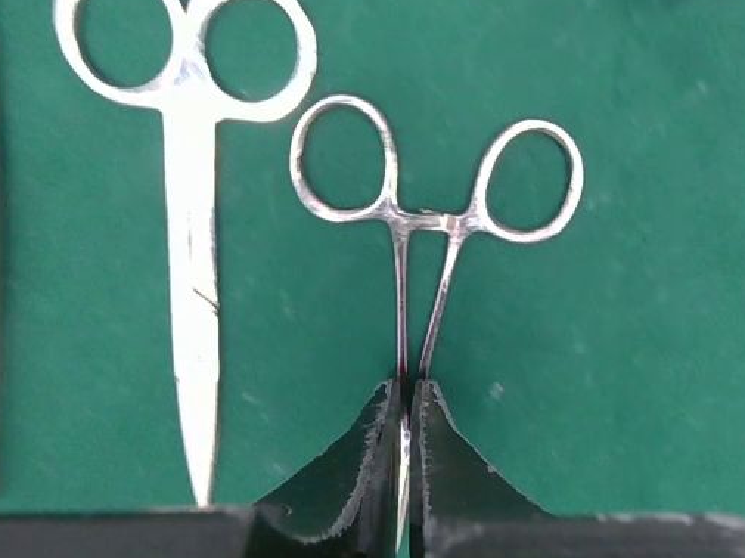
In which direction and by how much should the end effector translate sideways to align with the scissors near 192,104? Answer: Should be 0.046 m left.
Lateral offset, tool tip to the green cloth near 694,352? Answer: It's 0.072 m right.
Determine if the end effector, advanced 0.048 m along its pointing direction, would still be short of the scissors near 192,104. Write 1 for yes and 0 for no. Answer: 0
